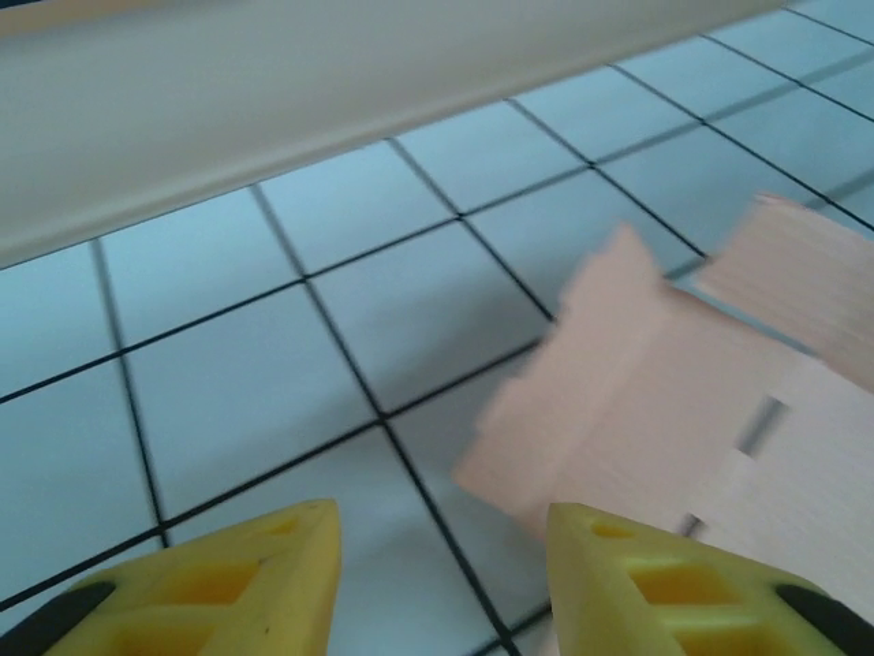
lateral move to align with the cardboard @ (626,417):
0.06m right.
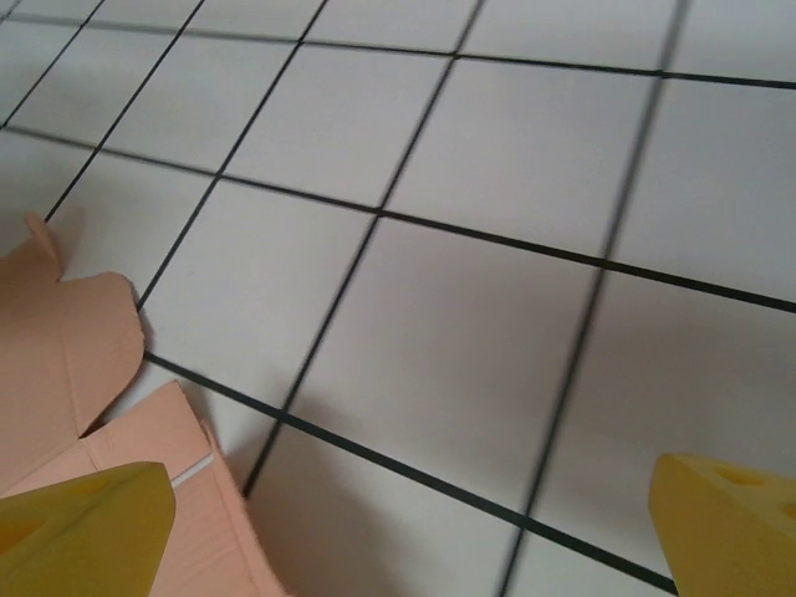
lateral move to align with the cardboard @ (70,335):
0.17m left.
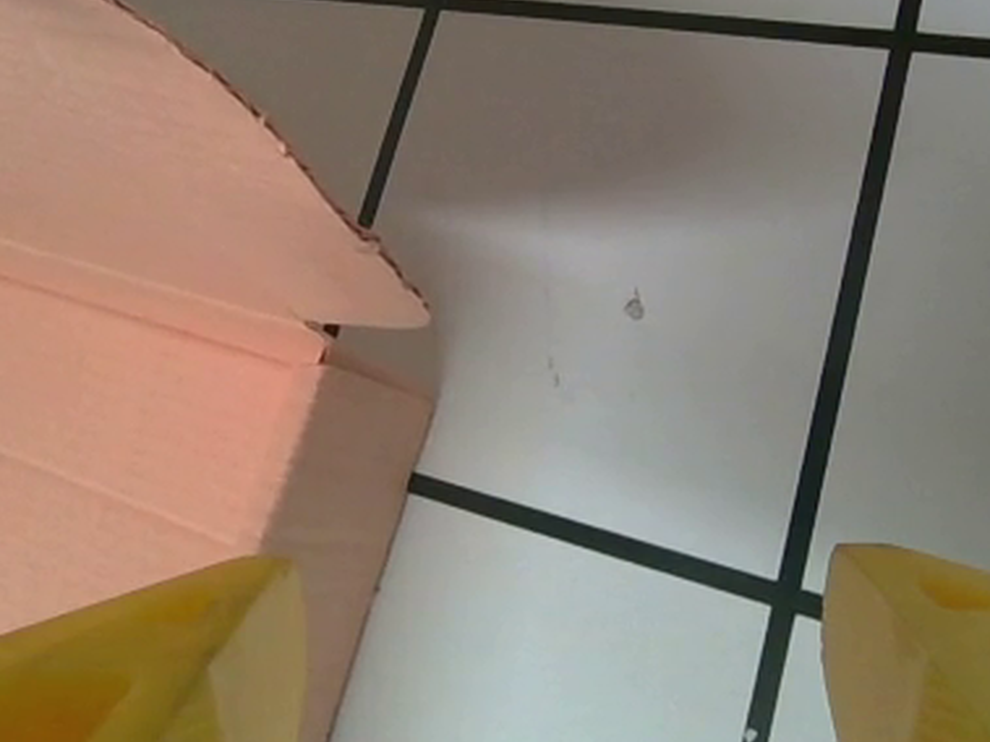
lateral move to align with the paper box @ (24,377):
0.12m left.
